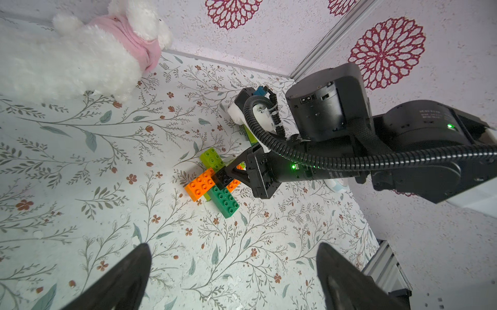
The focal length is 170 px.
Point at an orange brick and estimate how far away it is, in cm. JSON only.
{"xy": [202, 183], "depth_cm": 33.4}
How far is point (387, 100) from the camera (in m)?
0.608
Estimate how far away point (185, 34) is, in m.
0.511
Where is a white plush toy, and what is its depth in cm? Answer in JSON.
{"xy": [101, 55], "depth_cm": 26.5}
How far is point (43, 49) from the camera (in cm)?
20.9
